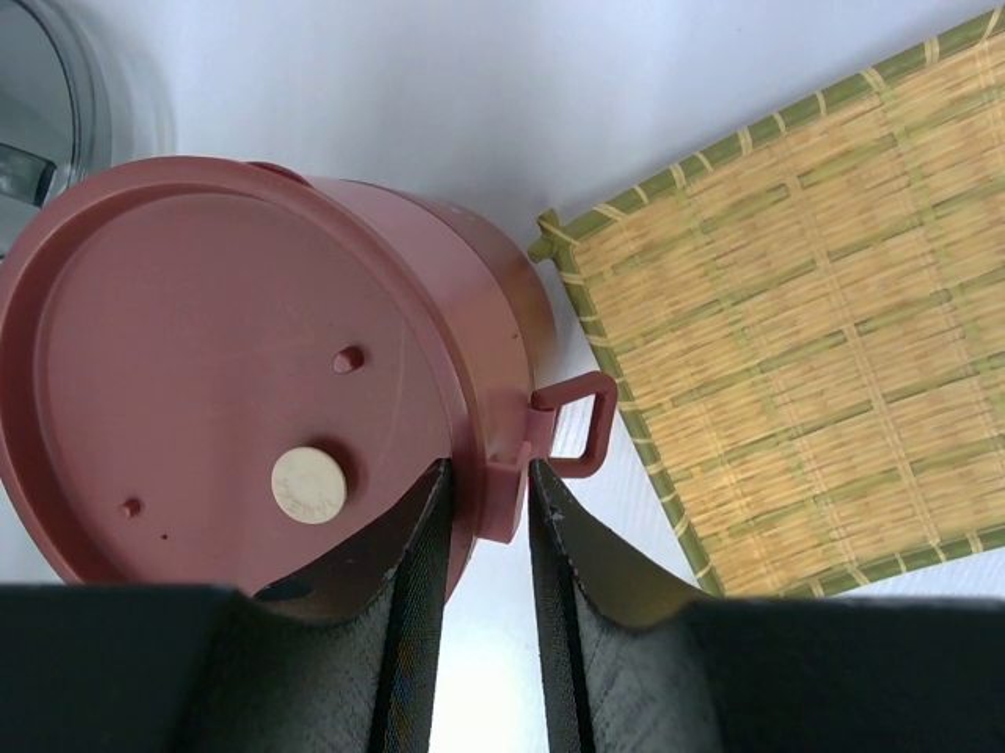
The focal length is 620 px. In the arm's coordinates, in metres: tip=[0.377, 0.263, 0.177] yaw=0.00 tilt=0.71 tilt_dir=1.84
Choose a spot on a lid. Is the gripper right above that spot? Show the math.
Lid: pixel (222, 400)
Spot straight below the gripper: (486, 465)
Offset right in the picture: about -0.075 m
Offset up in the picture: about 0.010 m
Picture right, in the arm's axes = (cos(yaw), sin(yaw)) = (cos(0.00), sin(0.00)) = (1.000, 0.000)
Picture up, in the arm's axes = (-sin(yaw), cos(yaw)) = (0.000, 1.000)
Move = offset right * picture right + offset up * picture up = -0.075 * (1.000, 0.000) + 0.010 * (0.000, 1.000) = (-0.075, 0.010) m
New position = tip + move = (0.377, 0.263) + (-0.075, 0.010) = (0.302, 0.273) m
Distance to move = sqrt((-0.075)^2 + 0.010^2) = 0.076 m
Lined up (within 0.02 m)? 0.076 >= 0.02, so no
